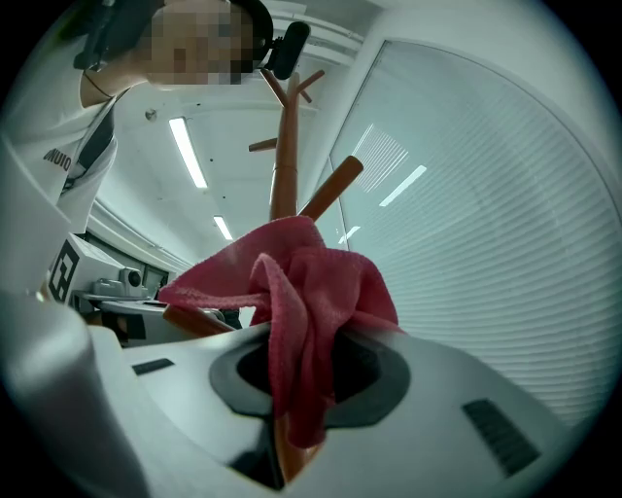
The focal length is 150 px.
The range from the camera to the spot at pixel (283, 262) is 100 mm.
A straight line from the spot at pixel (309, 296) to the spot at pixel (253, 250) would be 49 mm long.
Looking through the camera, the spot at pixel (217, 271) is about 90 mm away.
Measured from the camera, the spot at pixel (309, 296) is 91 mm away.
